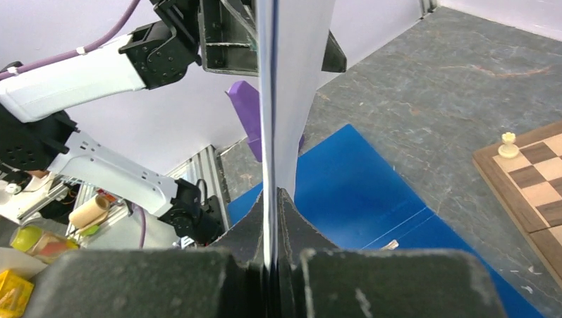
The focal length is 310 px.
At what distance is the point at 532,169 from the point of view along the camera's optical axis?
1.362 feet

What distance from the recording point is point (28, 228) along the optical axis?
2.504 feet

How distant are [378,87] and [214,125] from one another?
0.45 metres

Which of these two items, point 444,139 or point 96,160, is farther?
point 444,139

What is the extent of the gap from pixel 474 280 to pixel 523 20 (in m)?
0.78

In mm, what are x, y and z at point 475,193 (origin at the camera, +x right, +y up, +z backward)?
(292, -52, -457)

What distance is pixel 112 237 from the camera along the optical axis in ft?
2.83

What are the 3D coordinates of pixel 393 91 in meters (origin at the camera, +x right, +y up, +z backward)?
(0.247, 0.150, -0.674)

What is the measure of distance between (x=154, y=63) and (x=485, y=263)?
486 millimetres

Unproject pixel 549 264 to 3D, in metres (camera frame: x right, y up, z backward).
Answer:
(0.307, -0.121, -0.350)

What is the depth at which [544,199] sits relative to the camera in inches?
15.23

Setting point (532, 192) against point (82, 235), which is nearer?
point (532, 192)

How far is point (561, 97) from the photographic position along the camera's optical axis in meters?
0.48

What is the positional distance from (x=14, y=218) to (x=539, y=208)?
1756 mm

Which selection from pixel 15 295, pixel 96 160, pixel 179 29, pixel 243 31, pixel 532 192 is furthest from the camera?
pixel 15 295

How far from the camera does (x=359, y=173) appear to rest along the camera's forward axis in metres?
0.58

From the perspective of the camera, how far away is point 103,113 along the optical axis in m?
0.75

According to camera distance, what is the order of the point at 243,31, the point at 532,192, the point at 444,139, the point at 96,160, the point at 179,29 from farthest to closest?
1. the point at 444,139
2. the point at 96,160
3. the point at 532,192
4. the point at 179,29
5. the point at 243,31

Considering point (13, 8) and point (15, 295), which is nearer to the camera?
point (13, 8)

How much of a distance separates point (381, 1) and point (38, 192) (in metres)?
1.48

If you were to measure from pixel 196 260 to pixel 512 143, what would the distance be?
1.673 feet

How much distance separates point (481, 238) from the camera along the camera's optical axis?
417 millimetres

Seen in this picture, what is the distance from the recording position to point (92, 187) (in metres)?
1.12
